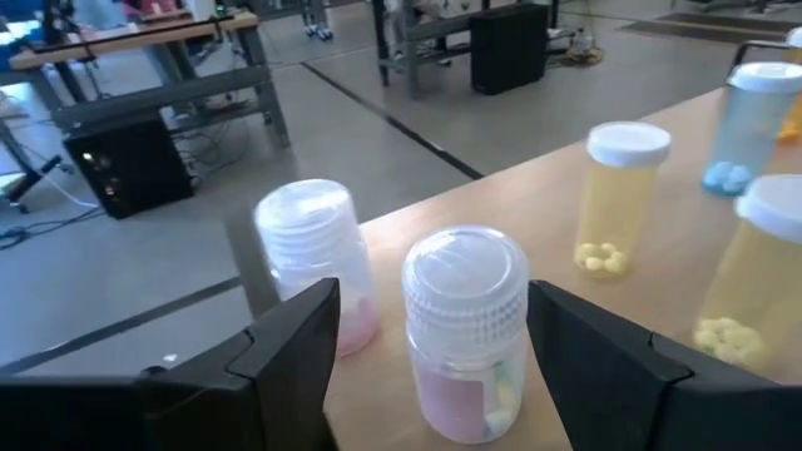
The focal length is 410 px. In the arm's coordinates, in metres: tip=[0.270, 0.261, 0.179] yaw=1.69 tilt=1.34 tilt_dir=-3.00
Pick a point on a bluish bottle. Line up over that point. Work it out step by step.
Bluish bottle: at (751, 125)
Going straight down, the gripper lands at: (441, 299)
Error right in the picture ≈ 0.159 m
Error up in the picture ≈ 0.109 m
Picture right, in the arm's axes = (cos(yaw), sin(yaw)) = (cos(1.69), sin(1.69)) = (-0.119, 0.993)
Picture up, in the arm's axes = (-sin(yaw), cos(yaw)) = (-0.993, -0.119)
Move = error right × picture right + error up × picture up = 0.159 × (-0.119, 0.993) + 0.109 × (-0.993, -0.119) = (-0.127, 0.145) m
Target = tip + move = (0.270, 0.261) + (-0.127, 0.145) = (0.143, 0.406) m
Length of the move = √((-0.127)² + 0.145²) = 0.193 m
Already lined up (within 0.02 m)? 0.193 ≥ 0.02, so no
